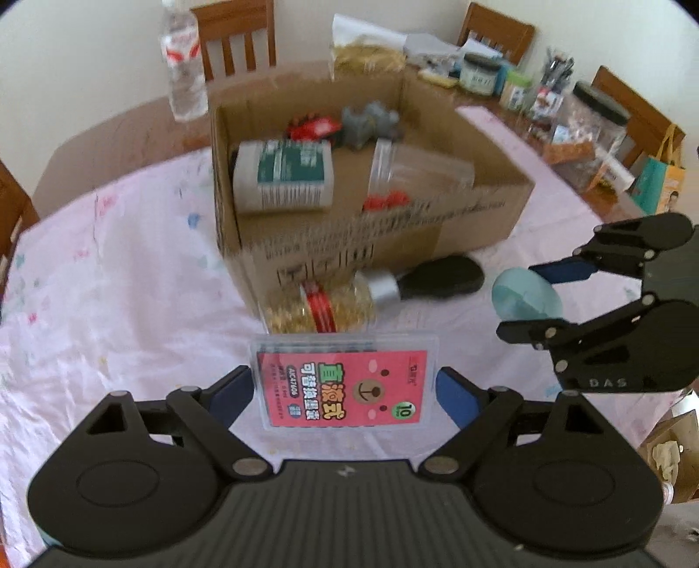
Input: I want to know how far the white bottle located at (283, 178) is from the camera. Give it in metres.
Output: 0.243
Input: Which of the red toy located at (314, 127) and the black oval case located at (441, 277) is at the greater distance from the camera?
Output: red toy
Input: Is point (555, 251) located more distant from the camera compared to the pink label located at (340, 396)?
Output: Yep.
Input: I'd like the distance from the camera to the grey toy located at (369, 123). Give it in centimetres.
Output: 31.9
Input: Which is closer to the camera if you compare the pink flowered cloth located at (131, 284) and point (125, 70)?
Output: pink flowered cloth located at (131, 284)
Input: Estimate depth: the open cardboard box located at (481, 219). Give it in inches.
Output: 9.5
